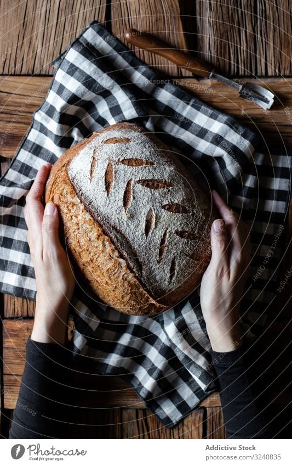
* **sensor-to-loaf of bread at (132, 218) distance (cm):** 73
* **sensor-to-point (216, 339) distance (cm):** 80
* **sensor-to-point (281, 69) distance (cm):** 84
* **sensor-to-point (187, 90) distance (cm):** 83
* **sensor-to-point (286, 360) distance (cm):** 84
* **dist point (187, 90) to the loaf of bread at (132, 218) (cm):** 22
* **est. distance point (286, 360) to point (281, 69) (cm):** 40
